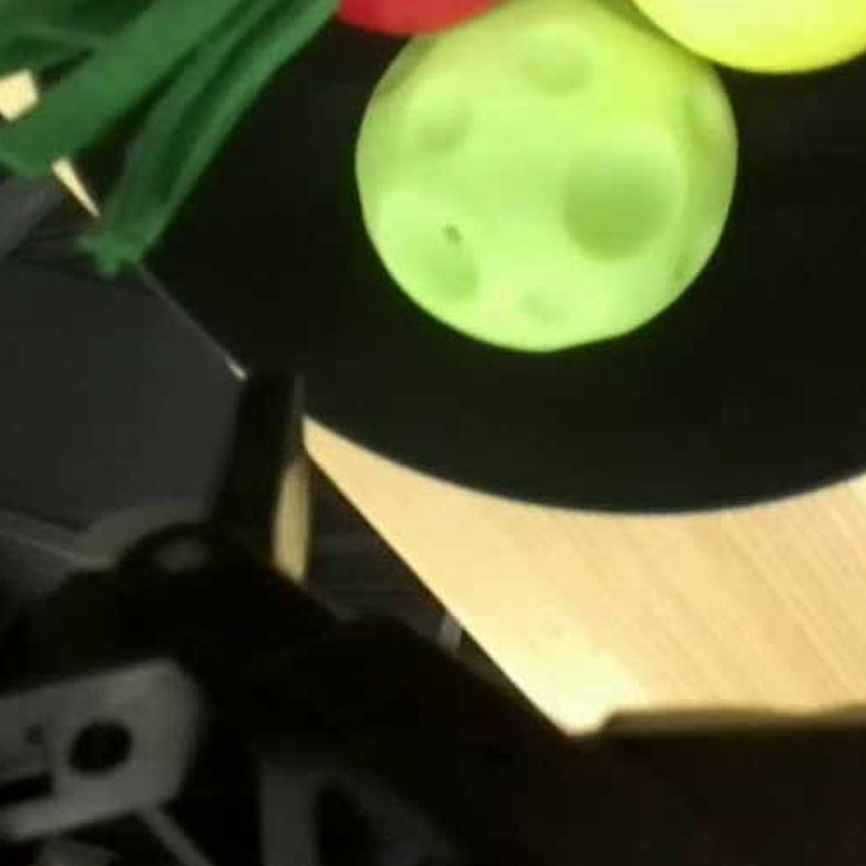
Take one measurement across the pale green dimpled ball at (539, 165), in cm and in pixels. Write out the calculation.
Physical size ≈ 6.1 cm
Edges: (404, 50), (686, 290)
Apparent size = √((686 - 404)² + (290 - 50)²) = 370 px
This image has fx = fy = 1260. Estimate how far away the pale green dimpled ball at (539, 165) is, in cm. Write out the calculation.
Depth = focal length × physical size / apparent size = 1260 × 6.1 / 370 = 20.8 cm
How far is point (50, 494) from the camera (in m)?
1.199
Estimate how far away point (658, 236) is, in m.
0.200
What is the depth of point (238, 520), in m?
0.121
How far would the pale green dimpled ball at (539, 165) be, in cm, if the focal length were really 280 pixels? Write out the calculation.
Depth = focal length × physical size / apparent size = 280 × 6.1 / 370 = 4.6 cm
